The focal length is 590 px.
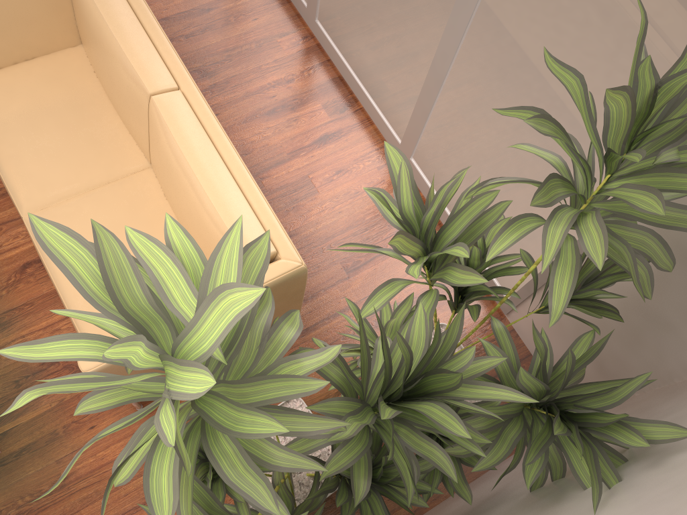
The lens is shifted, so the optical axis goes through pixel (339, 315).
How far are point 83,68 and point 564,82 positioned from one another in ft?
7.56

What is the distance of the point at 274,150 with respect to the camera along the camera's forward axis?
10.6ft

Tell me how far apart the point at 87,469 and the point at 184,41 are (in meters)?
2.39

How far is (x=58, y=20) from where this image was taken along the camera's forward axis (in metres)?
2.69

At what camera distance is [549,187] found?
52.5 inches

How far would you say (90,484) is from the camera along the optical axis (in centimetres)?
260

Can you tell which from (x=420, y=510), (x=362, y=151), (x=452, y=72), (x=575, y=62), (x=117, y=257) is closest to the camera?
(x=117, y=257)

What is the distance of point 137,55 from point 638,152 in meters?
1.95

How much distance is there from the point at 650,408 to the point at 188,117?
2.01m

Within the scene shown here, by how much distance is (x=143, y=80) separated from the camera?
2305 mm

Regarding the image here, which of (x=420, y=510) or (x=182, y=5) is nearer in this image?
(x=420, y=510)

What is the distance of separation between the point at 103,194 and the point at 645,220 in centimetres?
214

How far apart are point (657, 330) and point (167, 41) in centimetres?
224

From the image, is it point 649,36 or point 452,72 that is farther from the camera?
point 452,72

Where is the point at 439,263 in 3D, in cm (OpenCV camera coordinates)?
(31, -16, 184)

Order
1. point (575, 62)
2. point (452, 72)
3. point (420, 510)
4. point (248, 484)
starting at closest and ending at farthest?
point (248, 484), point (575, 62), point (452, 72), point (420, 510)

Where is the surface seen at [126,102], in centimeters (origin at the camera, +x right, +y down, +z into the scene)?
(-89, -90, 249)

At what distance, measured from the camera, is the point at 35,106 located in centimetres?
267

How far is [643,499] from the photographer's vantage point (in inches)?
50.0

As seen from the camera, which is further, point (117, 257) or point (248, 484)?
point (248, 484)

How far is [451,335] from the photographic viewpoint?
4.74ft

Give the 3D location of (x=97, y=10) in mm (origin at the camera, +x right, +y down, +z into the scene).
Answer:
(-973, -1228, 2387)

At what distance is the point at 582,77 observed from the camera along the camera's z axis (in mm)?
1348
